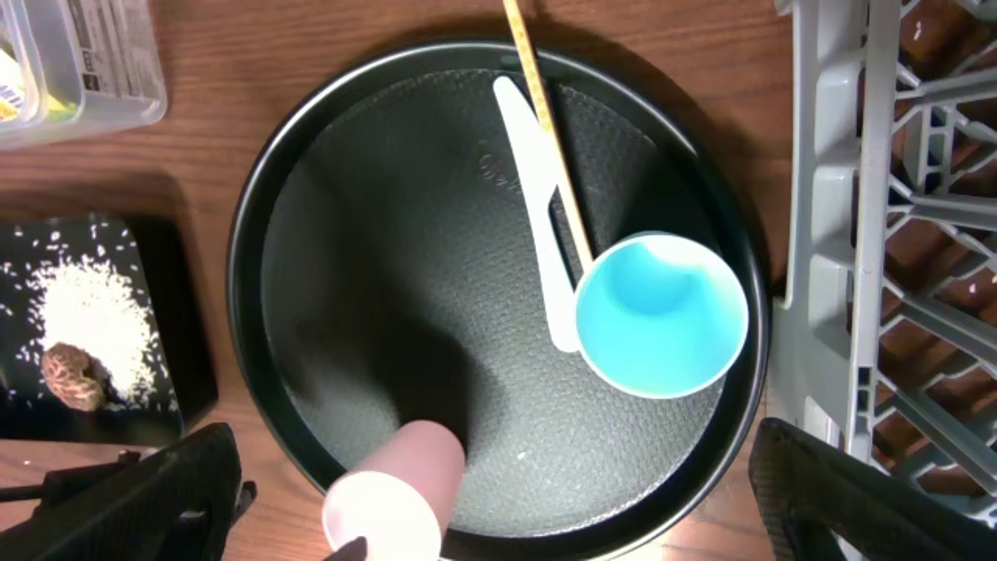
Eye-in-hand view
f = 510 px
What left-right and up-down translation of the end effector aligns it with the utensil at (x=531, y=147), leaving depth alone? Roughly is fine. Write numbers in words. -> twenty-one millimetres to the right and seventeen millimetres up
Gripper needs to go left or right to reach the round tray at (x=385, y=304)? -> left
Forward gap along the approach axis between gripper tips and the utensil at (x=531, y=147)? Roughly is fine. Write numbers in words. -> two hundred thirty-two millimetres
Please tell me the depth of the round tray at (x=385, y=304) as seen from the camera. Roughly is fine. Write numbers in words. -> three hundred fifty-seven millimetres
